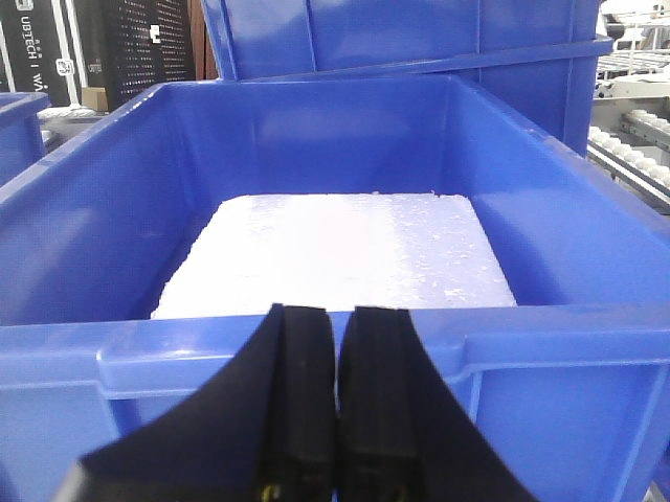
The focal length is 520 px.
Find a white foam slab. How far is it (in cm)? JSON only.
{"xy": [335, 252], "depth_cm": 40.8}
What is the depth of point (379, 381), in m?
0.091
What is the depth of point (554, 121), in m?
0.615
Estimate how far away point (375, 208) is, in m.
0.479
